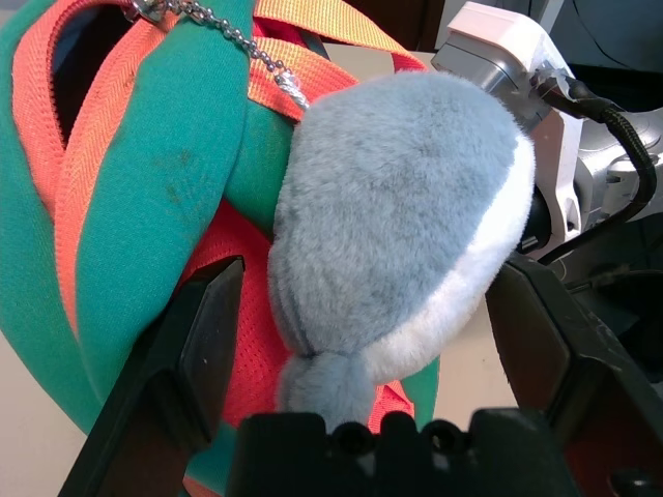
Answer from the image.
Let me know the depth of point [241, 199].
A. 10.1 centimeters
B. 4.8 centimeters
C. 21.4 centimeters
A
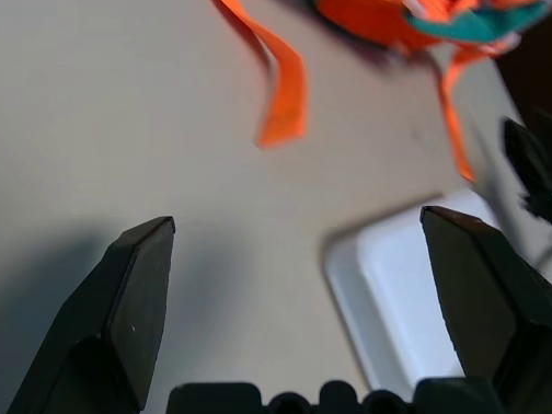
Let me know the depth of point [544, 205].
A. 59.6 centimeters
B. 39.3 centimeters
B
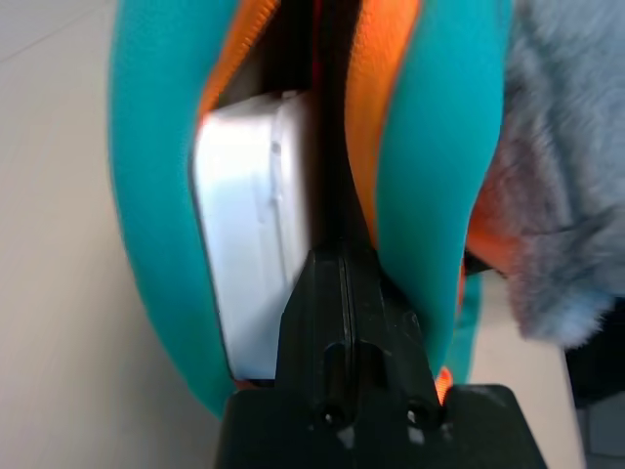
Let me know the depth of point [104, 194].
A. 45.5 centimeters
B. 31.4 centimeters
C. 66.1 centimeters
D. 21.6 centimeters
B
